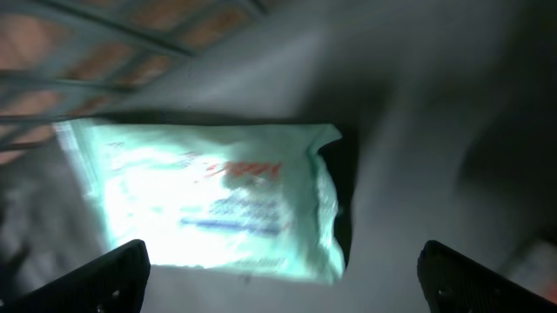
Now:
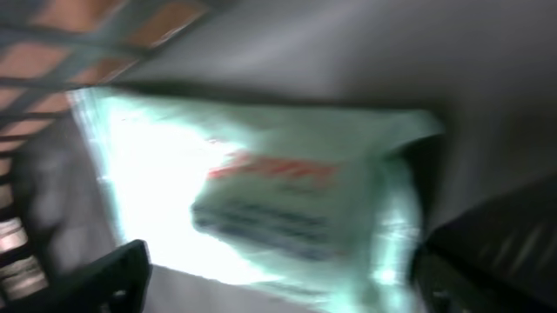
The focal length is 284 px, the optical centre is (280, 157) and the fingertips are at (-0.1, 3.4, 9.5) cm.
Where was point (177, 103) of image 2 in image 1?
[157, 128]
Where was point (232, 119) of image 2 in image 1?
[204, 138]
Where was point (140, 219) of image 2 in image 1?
[128, 226]
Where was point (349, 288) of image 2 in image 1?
[299, 251]
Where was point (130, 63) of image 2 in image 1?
[113, 97]
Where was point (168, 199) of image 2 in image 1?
[155, 204]
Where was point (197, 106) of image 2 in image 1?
[174, 129]
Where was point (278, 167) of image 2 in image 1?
[241, 169]
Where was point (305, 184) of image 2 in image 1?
[262, 179]
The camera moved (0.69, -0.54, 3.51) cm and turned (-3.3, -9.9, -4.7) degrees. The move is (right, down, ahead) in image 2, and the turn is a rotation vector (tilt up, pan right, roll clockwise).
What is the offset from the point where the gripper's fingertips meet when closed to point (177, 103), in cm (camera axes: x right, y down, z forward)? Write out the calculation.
Same point in image 1: (157, 128)
Lens distortion: small
With the camera's turn undone = (157, 128) rotated by (3.3, 9.9, 4.7) degrees = (214, 106)
Parallax in x = 214 - 177 = 37 px
Pixels from centre = 214 - 280 = -66 px
Depth = (focal length * move right - pixels from centre * move ahead) / parallax = (284 * 0.69 - (-66) * 3.51) / 37 = (195.96 - (-231.66)) / 37 = 427.62 / 37 = 11.6 cm
Right of the camera = (x - centre x) * depth / focal length = (177 - 280) * 11.6 / 284 = -4.2 cm
Down from the camera = (y - centre y) * depth / focal length = (103 - 157) * 11.6 / 284 = -2.2 cm
Offset = (right, down, depth) - fingertips = (-4.2, -2.2, 11.6) - (-0.1, 3.4, 9.5) = (-4.1, -5.6, 2.1) cm
Between the fingers? no
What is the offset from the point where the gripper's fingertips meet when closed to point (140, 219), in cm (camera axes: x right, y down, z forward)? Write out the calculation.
Same point in image 1: (128, 226)
Lens distortion: small
With the camera's turn undone = (128, 226) rotated by (3.3, 9.9, 4.7) degrees = (184, 195)
Parallax in x = 184 - 140 = 44 px
Pixels from centre = 184 - 280 = -96 px
Depth = (focal length * move right - pixels from centre * move ahead) / parallax = (284 * 0.69 - (-96) * 3.51) / 44 = (195.96 - (-336.96)) / 44 = 532.92 / 44 = 12.1 cm
Right of the camera = (x - centre x) * depth / focal length = (140 - 280) * 12.1 / 284 = -6.0 cm
Down from the camera = (y - centre y) * depth / focal length = (219 - 157) * 12.1 / 284 = 2.6 cm
Offset = (right, down, depth) - fingertips = (-6.0, 2.6, 12.1) - (-0.1, 3.4, 9.5) = (-5.9, -0.8, 2.6) cm
Between the fingers? no
